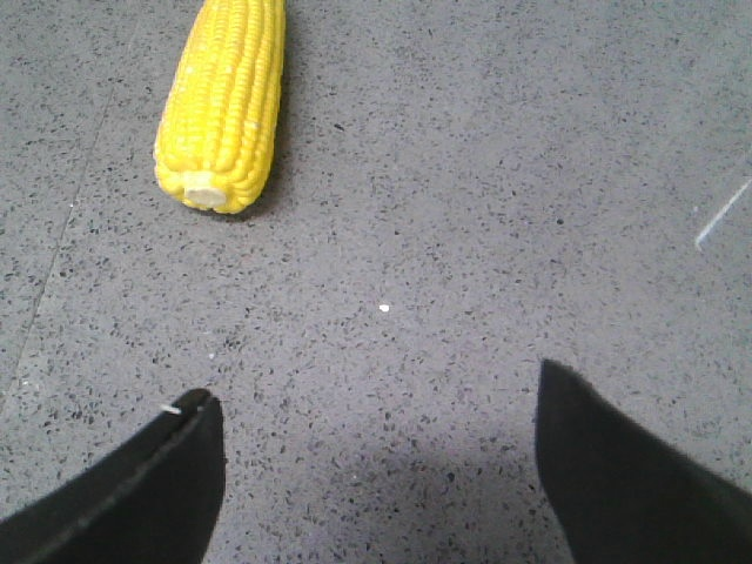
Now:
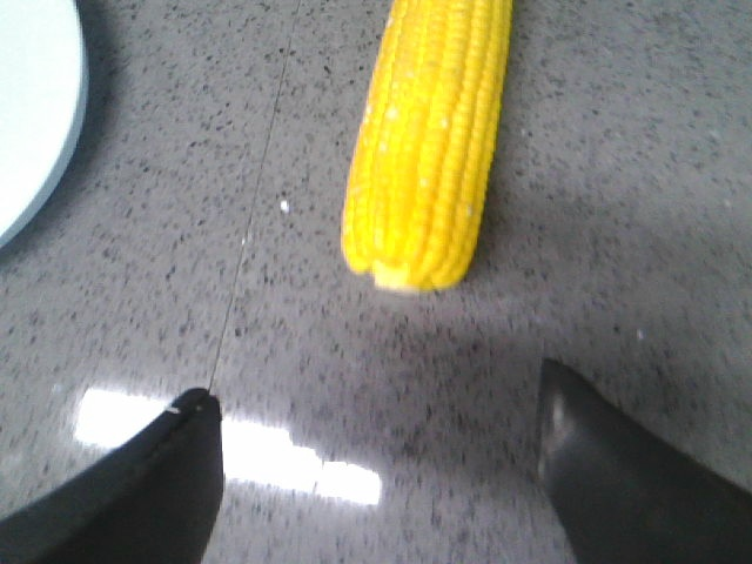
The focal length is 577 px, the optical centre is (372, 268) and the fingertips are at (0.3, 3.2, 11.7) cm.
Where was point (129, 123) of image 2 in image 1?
out of view
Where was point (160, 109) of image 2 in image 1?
[0, 122]
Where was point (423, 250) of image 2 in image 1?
[218, 147]
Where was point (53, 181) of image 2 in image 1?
out of view
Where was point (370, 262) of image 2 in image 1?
[178, 174]
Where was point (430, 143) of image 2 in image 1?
[219, 81]
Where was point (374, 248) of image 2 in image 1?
[177, 151]
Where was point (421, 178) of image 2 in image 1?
[213, 101]
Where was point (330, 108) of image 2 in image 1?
[152, 112]
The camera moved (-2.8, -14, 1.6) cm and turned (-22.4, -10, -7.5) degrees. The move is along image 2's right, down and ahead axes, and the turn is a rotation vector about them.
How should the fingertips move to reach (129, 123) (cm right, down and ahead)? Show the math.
Match in image 1: out of view, so can't triangulate
Estimated depth ≈ 25.4 cm
Right of the camera = (x − centre x) × depth ÷ focal length = (129 − 372) × 25.4 ÷ 577 = -10.7 cm
Down from the camera = (y − centre y) × depth ÷ focal length = (123 − 268) × 25.4 ÷ 577 = -6.4 cm
From the fingertips = (right, down, depth) − fingertips = (-10.7, -6.4, 25.4) − (0.3, 3.2, 11.7) = (-11.0, -9.6, 13.7) cm
Would closing now pinch that exact spot? no
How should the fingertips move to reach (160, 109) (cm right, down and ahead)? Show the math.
Match in image 1: (0, 122)
Lens distortion: small
Without the rotation = (0, 122) rotated by (22.4, 10, 7.5) degrees = (109, -180)
Disparity in y = -180 − 109 = -289 px
Pixels from centre = -180 − 268 = -448 px
Depth = (focal length × move down − pixels from centre × move ahead) ÷ disparity = (577 × (-14) − (-448) × 1.6) ÷ (-289) = (-8078 − (-716.8)) ÷ (-289) = -7361.2 ÷ (-289) = 25.5 cm
Right of the camera = (x − centre x) × depth ÷ focal length = (160 − 372) × 25.5 ÷ 577 = -9.4 cm
Down from the camera = (y − centre y) × depth ÷ focal length = (109 − 268) × 25.5 ÷ 577 = -7.0 cm
From the fingertips = (right, down, depth) − fingertips = (-9.4, -7.0, 25.5) − (0.3, 3.2, 11.7) = (-9.7, -10.2, 13.8) cm
Would closing now pinch that exact spot? no
